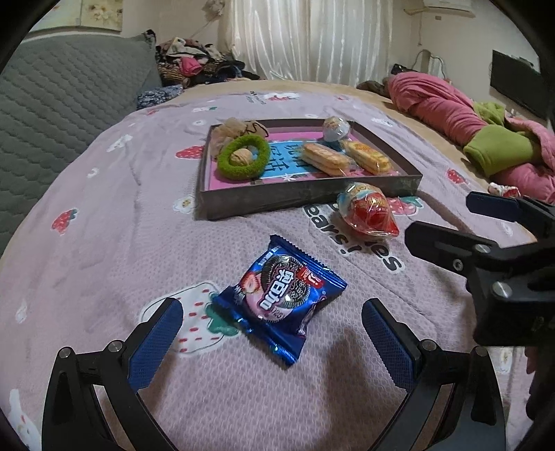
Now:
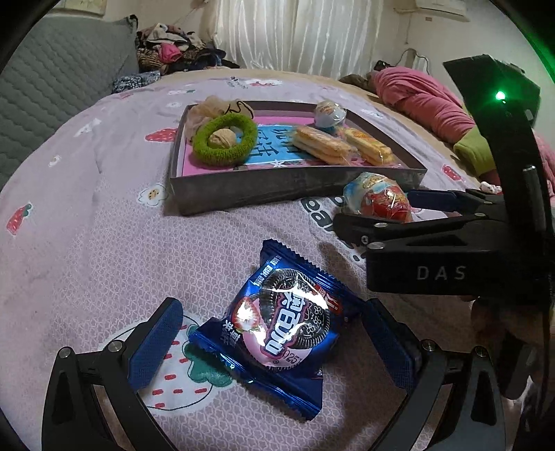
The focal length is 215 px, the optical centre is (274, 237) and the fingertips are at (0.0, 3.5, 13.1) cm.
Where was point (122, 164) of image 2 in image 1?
[157, 178]
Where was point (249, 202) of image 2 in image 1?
[262, 209]
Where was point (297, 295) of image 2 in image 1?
[288, 272]
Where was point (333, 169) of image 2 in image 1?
[333, 181]
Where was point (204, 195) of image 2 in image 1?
[227, 204]
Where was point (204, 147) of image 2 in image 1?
[226, 165]
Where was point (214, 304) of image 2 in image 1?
[231, 280]
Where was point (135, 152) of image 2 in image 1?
[167, 167]
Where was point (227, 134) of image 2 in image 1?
[244, 154]
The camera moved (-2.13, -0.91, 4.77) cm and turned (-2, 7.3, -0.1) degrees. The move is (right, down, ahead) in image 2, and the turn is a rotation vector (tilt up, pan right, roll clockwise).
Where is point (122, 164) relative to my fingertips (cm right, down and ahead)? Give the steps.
Same point in image 1: (157, 178)
Lens distortion: too large to triangulate
Depth ≈ 20.4 cm
Right of the camera ≈ -18.6 cm
Down from the camera ≈ -9.0 cm
From the fingertips = (right, down, depth) - fingertips = (-18.6, -9.0, 20.4) - (0.0, 3.5, 13.1) = (-18.6, -12.5, 7.3) cm
Between the fingers? no
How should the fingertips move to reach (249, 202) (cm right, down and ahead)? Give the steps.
Same point in image 1: (262, 209)
Lens distortion: small
With the camera's turn undone = (262, 209) rotated by (2, -7.3, 0.1) degrees = (234, 201)
Disparity in x = 234 - 249 = -15 px
Pixels from centre = 234 - 274 = -40 px
Depth = (focal length × move right - pixels from centre × move ahead) / disparity = (215 × (-2.13) - (-40) × 4.77) / (-15) = (-457.95 - (-190.8)) / (-15) = -267.15 / (-15) = 17.8 cm
Right of the camera = (x - centre x) × depth / focal length = (249 - 274) × 17.8 / 215 = -2.1 cm
Down from the camera = (y - centre y) × depth / focal length = (202 - 237) × 17.8 / 215 = -2.9 cm
From the fingertips = (right, down, depth) - fingertips = (-2.1, -2.9, 17.8) - (0.0, 3.5, 13.1) = (-2.1, -6.4, 4.7) cm
Between the fingers? no
